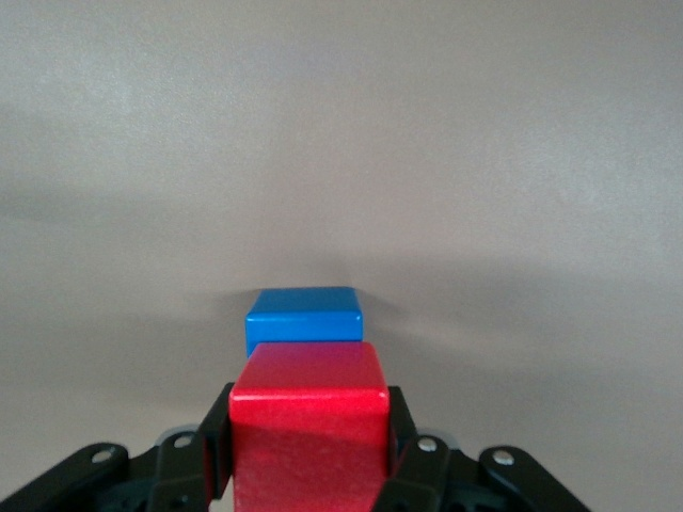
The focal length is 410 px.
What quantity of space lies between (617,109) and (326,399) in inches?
8.16

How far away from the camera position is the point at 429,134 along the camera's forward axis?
20.7 centimetres

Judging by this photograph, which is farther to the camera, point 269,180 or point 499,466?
point 269,180

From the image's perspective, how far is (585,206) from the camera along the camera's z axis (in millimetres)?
217

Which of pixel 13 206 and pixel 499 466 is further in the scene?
pixel 13 206

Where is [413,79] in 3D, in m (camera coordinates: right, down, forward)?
(0.034, -0.088, 0.203)

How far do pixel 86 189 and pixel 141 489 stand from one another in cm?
15.5

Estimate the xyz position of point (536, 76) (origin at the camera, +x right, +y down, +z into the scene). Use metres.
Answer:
(0.097, -0.092, 0.206)

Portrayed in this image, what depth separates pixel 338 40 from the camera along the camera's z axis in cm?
19.9

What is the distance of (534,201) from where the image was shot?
0.21 m

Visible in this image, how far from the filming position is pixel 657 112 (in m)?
0.21

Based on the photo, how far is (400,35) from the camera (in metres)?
0.20

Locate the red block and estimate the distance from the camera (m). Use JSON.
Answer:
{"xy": [307, 427], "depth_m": 0.128}

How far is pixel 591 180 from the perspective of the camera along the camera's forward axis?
0.707ft

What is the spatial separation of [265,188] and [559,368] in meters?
0.19

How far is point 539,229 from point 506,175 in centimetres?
3.4

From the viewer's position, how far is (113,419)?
8.64 inches

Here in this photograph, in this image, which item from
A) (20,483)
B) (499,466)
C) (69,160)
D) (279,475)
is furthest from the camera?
(20,483)
